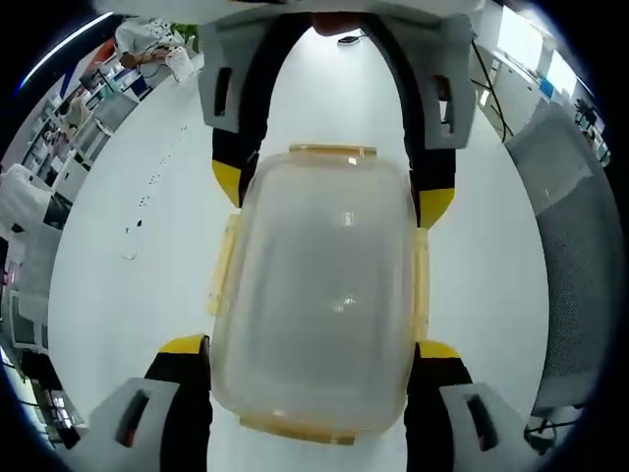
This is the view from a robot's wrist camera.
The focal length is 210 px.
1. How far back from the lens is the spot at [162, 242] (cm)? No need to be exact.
21
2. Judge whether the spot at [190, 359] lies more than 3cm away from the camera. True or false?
true
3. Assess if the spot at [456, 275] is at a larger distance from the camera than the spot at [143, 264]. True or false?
false
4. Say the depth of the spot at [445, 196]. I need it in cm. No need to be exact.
9
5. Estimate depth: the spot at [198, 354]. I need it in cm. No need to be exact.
7
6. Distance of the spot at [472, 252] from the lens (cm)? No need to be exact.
17
